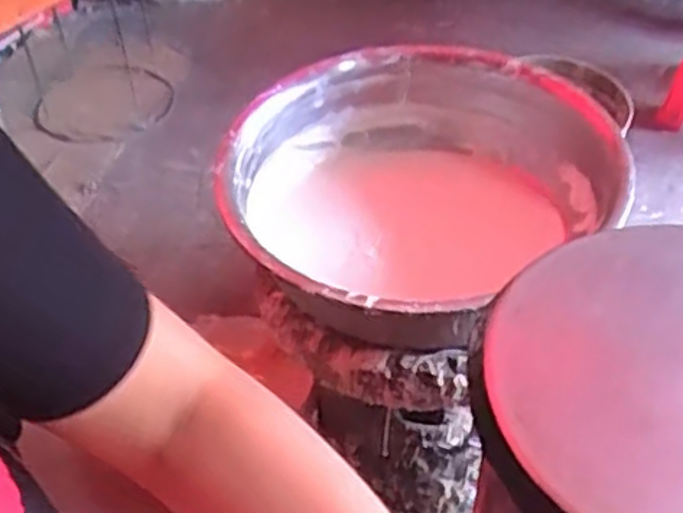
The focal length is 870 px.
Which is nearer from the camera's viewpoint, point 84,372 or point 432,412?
point 84,372

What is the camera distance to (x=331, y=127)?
1.322 m

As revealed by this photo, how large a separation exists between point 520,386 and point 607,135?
0.551m

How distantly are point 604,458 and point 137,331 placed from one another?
426 millimetres

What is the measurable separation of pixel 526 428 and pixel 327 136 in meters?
0.753

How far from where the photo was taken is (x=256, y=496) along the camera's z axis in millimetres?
356

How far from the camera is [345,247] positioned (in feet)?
4.074

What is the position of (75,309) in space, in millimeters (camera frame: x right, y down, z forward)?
(-94, 19, 314)

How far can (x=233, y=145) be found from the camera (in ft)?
3.738

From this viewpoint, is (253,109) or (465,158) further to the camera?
(465,158)

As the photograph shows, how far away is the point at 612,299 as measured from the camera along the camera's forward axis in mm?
756

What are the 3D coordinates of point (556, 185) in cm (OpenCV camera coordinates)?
(31.9, -10.5, 127.2)

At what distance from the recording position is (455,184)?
139.1 cm

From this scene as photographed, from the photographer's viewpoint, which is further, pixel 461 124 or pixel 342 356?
pixel 461 124

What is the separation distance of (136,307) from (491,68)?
1.068 meters

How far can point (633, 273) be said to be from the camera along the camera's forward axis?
0.778 m

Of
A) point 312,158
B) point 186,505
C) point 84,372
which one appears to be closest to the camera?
point 84,372

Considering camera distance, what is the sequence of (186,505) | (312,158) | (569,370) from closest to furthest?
(186,505) < (569,370) < (312,158)

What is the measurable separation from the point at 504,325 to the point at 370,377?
1.178 ft

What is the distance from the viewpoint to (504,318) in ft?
2.434

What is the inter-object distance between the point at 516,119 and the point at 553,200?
0.143 m

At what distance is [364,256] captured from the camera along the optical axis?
48.20 inches

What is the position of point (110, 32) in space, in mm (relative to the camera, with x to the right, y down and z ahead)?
(-708, -688, 2753)
